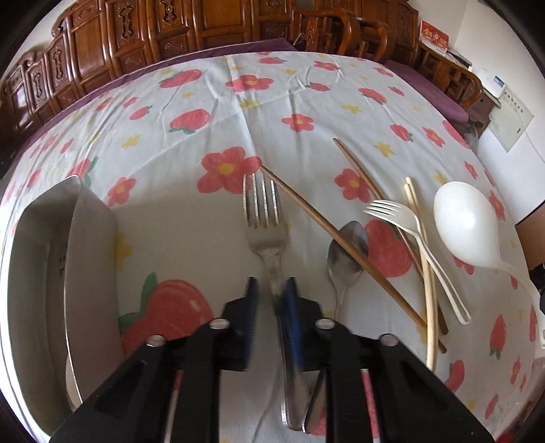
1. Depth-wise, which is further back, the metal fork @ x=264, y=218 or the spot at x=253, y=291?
The metal fork @ x=264, y=218 is deeper.
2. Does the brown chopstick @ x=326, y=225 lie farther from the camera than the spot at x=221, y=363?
yes
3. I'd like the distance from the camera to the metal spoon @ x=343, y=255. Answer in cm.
Its depth is about 13cm.
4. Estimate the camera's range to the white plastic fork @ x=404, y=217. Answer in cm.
14cm from the camera.
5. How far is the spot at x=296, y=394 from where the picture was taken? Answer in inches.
Its depth is about 4in.
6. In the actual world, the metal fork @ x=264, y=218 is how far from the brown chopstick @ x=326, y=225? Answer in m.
0.04m or so.
